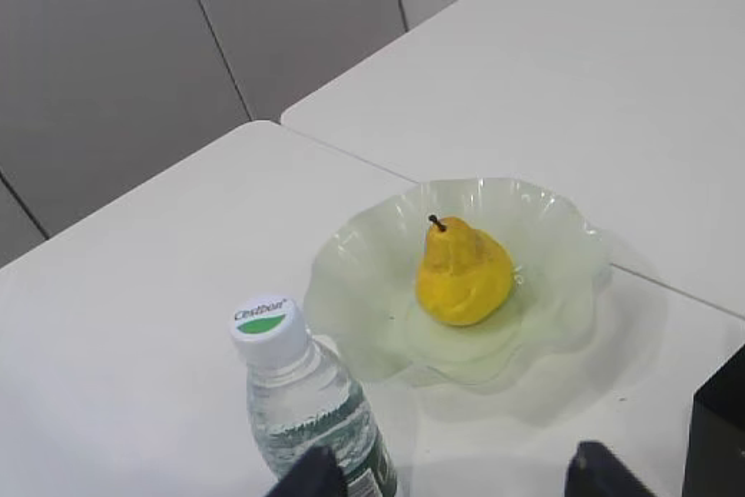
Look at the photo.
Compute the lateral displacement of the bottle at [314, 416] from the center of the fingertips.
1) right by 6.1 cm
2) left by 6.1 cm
2)
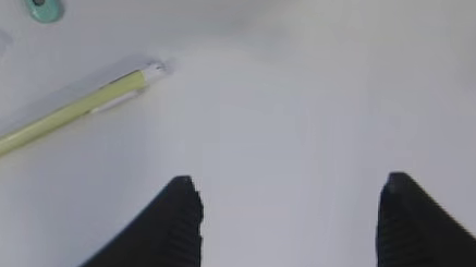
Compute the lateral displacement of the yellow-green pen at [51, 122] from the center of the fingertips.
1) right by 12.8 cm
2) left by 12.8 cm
2)
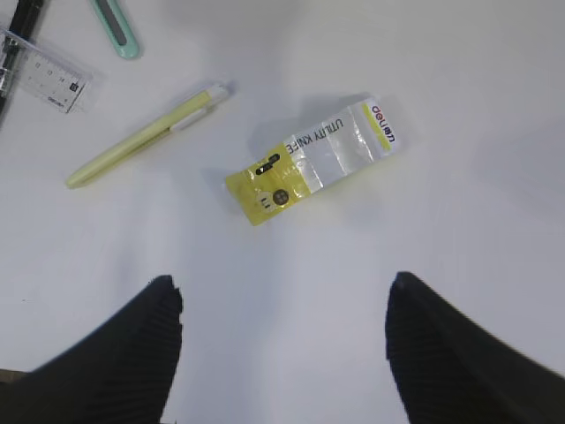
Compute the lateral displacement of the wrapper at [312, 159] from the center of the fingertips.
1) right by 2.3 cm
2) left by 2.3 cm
1)
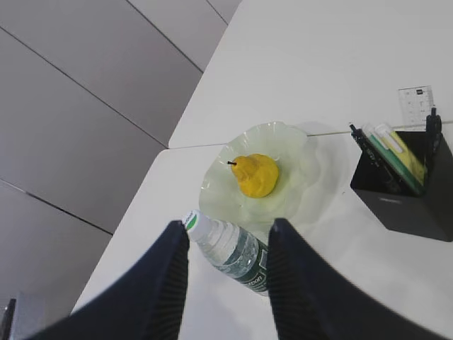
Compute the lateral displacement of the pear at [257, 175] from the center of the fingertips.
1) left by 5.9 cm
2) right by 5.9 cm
2)
